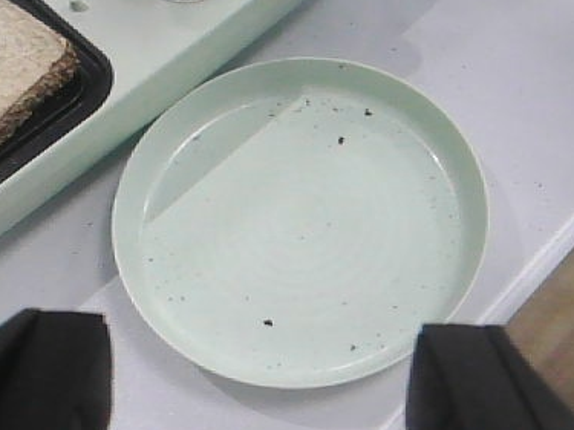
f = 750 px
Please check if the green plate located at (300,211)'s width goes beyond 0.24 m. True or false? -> False.
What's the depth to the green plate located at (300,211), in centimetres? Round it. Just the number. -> 39
